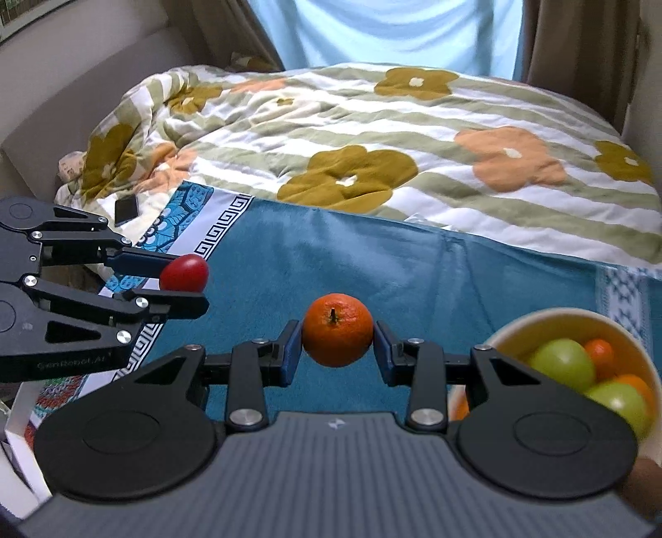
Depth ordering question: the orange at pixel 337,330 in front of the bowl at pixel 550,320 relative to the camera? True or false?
True

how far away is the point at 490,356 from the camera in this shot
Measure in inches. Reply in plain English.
The distance between the lens and the point at 490,356 is 3.3 in.

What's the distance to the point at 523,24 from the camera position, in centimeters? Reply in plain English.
Along the camera's viewing axis, the point at 523,24 is 81.5 cm out.

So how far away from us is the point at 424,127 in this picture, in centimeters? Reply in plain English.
From where the picture was taken, the point at 424,127 is about 73.6 cm away.

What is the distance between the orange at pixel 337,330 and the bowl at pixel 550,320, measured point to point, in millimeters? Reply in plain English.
The orange at pixel 337,330 and the bowl at pixel 550,320 sit about 165 mm from each other.

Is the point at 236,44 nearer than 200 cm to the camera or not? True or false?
True

